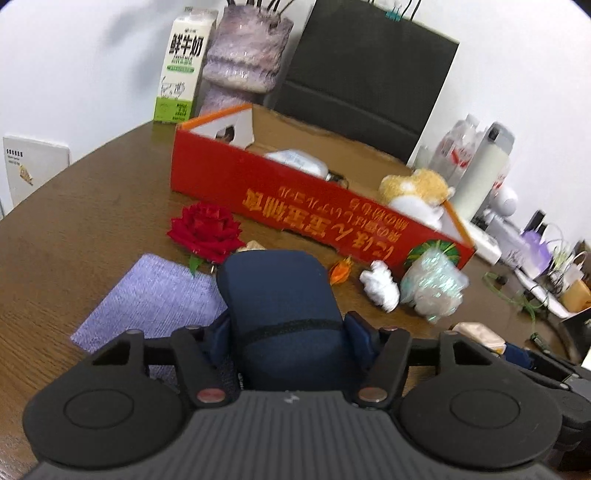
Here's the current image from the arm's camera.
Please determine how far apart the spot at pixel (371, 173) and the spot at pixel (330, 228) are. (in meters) Approx. 0.234 meters
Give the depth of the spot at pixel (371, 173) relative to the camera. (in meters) Approx. 0.445 meters
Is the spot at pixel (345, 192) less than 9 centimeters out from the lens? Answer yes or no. No
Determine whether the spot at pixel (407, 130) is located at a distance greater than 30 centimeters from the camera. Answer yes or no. Yes
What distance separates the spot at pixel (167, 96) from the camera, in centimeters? Approx. 41.3 centimeters
